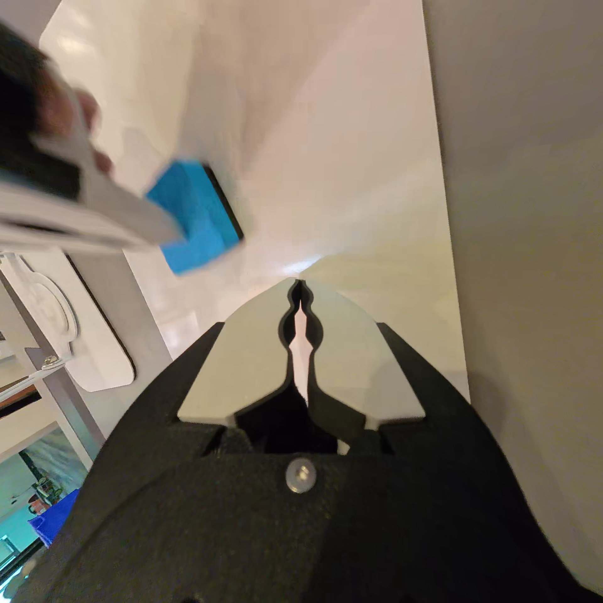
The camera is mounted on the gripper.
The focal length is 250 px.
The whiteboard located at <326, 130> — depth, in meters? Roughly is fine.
0.11
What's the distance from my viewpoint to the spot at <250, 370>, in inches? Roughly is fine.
3
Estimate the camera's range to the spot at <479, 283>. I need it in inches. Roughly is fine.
4
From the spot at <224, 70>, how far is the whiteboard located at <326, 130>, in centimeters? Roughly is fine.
6
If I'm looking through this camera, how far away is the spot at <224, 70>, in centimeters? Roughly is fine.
12
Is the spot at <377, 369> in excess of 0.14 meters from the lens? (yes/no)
No.
